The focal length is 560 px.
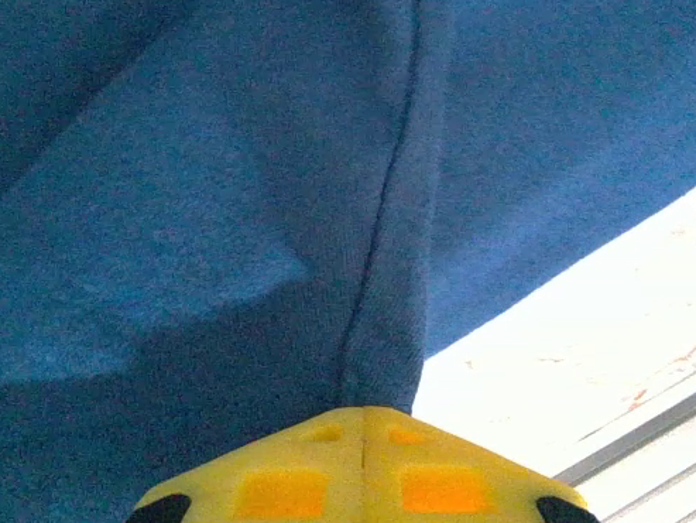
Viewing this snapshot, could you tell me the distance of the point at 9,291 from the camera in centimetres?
9.6

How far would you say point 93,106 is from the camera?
93mm

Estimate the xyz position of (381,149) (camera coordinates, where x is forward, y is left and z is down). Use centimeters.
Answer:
(10.5, -0.6, -2.1)

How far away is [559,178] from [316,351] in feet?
0.209

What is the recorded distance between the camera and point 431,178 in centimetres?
10.9

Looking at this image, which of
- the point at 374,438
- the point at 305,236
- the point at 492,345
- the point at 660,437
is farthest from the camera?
the point at 660,437

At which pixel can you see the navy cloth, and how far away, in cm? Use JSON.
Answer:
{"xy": [178, 175], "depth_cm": 9.6}

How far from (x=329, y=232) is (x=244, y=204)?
0.67 inches

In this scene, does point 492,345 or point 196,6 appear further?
point 492,345

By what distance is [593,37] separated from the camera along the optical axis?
4.37 inches

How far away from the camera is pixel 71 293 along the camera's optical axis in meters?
0.098

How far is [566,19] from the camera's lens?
10.9 cm

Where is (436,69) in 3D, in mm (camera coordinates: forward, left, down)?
(102, -17, -36)

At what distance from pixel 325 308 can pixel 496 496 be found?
0.175 ft

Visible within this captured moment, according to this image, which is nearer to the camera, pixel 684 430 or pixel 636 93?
pixel 636 93

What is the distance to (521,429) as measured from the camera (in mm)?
172

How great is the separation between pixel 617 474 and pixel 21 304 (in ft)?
0.642

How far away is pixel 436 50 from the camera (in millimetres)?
101
